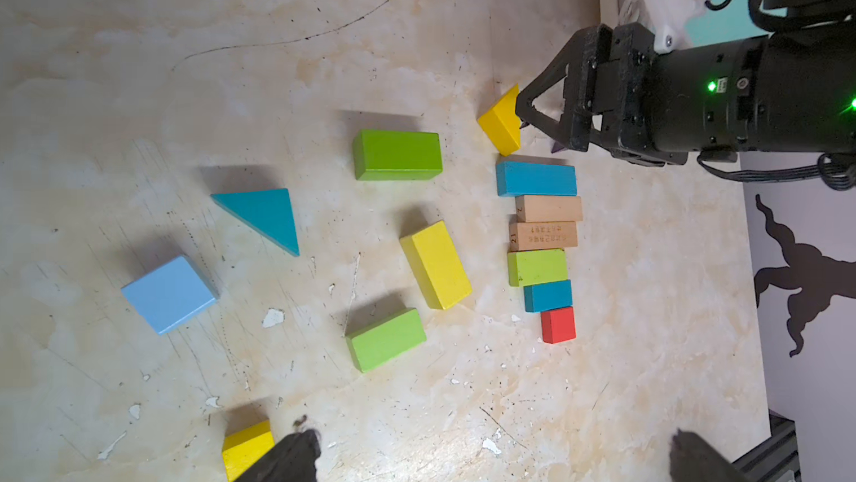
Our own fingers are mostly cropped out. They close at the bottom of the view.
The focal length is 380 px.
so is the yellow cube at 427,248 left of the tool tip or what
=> Yes.
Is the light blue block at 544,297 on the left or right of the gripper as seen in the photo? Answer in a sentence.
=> With the gripper as reference, the light blue block at 544,297 sits to the right.
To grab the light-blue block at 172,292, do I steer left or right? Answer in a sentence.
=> The light-blue block at 172,292 lies to the gripper's left.
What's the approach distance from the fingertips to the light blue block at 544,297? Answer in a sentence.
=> Moving straight along its axis, the tool tip reaches the level of the light blue block at 544,297 after 9.3 inches.
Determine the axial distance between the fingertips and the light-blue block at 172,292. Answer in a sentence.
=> Depth-wise, along the approach, the light-blue block at 172,292 lies in front of the fingers by 4.3 inches.
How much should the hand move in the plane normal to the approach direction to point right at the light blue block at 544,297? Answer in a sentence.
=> In the tool frame, pointing the fingers straight at the light blue block at 544,297 calls for a shift of 2.2 inches right and 4.6 inches down.
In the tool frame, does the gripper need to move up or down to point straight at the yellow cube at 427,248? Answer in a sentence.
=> For pointing at the yellow cube at 427,248, the required vertical shift in the gripper frame is down.
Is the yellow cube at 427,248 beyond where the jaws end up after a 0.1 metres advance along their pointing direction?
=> Yes.
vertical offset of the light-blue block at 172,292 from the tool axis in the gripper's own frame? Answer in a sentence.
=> In the tool frame, the vertical correction needed to align with the light-blue block at 172,292 is 1.0 inches down.
